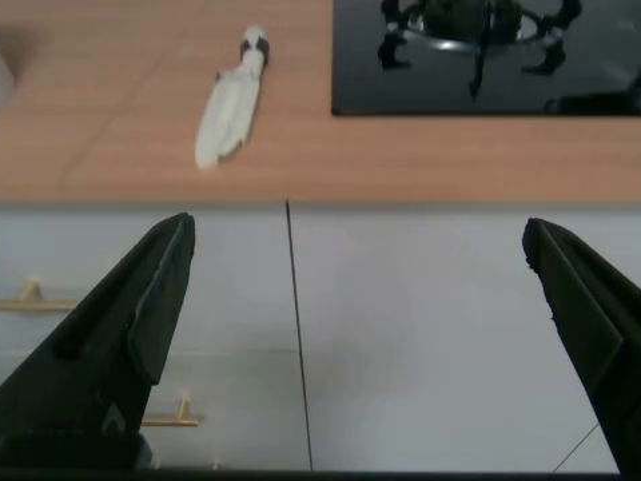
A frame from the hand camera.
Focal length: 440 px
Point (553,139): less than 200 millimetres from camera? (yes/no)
No
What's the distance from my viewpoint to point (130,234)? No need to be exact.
Approximately 386 millimetres
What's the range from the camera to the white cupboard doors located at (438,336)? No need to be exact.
Approximately 503 millimetres
